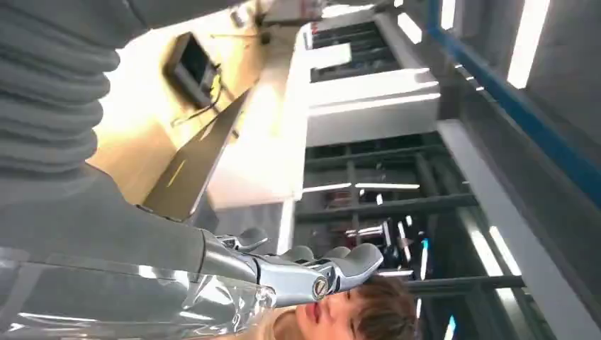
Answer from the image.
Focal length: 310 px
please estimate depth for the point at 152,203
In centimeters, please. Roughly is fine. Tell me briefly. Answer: The point at 152,203 appears at a camera distance of 52 cm.
